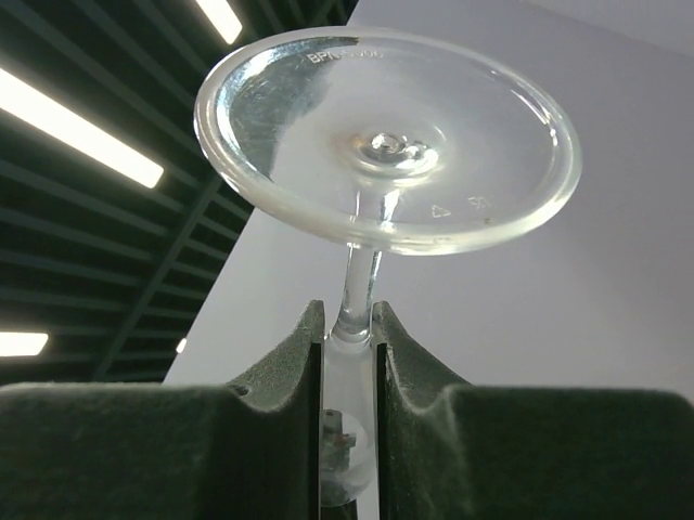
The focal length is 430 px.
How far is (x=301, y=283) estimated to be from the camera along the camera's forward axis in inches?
26.84

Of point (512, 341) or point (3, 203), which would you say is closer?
point (512, 341)

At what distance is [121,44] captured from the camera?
63.18 inches

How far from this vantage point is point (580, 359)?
1.807 ft

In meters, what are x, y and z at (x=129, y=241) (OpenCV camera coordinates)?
(-1.130, -0.125, 2.128)

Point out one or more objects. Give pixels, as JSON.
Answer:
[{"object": "stem", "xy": [357, 294]}]

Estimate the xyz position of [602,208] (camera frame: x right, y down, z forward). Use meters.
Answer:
(0.334, -0.077, 0.568)

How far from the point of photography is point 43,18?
4.446ft

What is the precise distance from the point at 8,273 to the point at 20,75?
2.576 feet

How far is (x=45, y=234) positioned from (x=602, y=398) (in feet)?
7.017

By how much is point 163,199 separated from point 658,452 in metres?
2.396

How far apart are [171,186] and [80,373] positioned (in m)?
1.137

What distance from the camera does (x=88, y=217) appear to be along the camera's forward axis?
185.9 cm

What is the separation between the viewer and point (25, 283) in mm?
1769

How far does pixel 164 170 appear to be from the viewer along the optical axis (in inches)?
81.99

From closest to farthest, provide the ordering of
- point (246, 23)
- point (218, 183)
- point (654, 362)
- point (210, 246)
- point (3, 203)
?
point (654, 362)
point (3, 203)
point (246, 23)
point (218, 183)
point (210, 246)

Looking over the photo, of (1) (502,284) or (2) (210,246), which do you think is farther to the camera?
(2) (210,246)

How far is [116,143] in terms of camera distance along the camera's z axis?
1.767m
